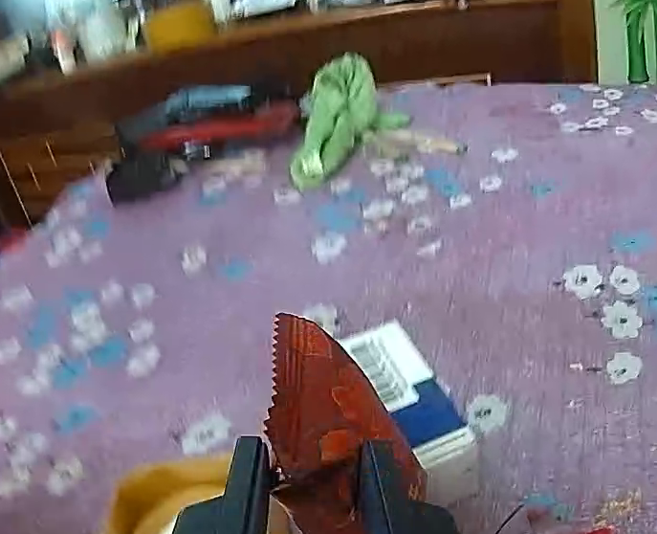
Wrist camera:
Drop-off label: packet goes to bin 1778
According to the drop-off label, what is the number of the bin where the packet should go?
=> The packet should go to bin 1778.
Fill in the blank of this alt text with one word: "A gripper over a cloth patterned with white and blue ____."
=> Flowers
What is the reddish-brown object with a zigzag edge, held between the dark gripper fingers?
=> It is a small sealed packet or wrapper.
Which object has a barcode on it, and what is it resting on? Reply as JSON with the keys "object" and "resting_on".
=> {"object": "white and blue box", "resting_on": "purple floral cloth"}
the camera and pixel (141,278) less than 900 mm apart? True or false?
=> true
